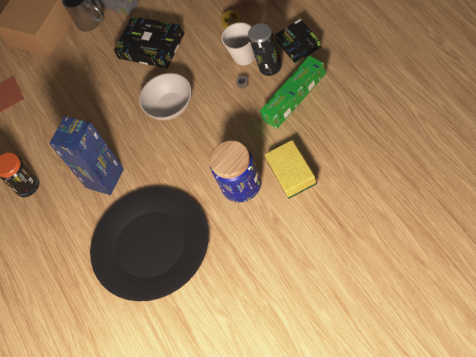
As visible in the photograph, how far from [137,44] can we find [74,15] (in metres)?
0.19

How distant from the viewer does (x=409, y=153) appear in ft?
5.51

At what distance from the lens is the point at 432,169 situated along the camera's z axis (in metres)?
1.65

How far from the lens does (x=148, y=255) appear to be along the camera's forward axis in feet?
5.56

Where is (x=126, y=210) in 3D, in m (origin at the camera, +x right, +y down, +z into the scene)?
(-0.242, 0.070, 1.750)

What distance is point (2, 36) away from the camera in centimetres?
203.4

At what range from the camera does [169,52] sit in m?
1.91

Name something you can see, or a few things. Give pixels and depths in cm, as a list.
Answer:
- plate (149,244): 170.6 cm

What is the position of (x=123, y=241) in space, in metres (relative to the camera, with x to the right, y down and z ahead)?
(-0.245, 0.135, 1.723)

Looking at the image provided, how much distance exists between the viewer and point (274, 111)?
1.75 metres

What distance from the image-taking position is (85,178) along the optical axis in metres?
1.75

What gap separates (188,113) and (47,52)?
16.92 inches

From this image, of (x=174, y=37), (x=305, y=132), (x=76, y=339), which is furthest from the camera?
(x=174, y=37)

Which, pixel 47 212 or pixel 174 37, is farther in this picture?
pixel 174 37

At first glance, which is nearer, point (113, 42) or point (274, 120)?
point (274, 120)

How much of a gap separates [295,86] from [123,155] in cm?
42.0

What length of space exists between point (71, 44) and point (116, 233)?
566 millimetres

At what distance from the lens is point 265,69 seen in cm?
182.4
